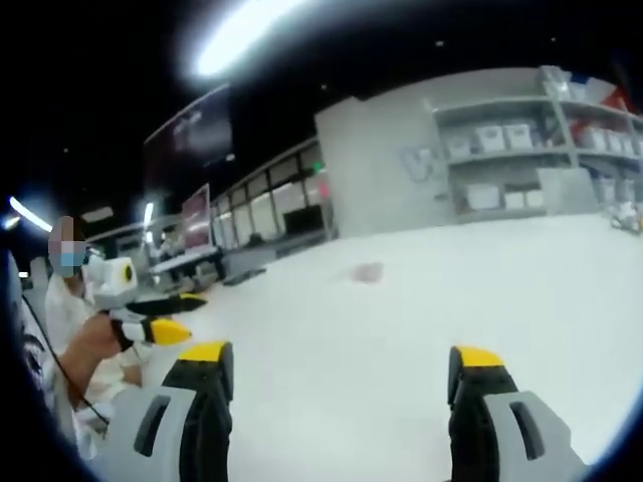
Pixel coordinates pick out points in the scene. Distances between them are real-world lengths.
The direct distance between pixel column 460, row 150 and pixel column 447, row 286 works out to 223.9 centimetres.
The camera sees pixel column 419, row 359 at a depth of 17.5 centimetres.
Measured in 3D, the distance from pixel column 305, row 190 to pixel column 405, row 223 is 214.5 centimetres.
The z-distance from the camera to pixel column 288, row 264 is 82.3 centimetres.
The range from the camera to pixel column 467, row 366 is 7.2 centimetres.
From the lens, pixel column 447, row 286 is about 32.0 centimetres away.
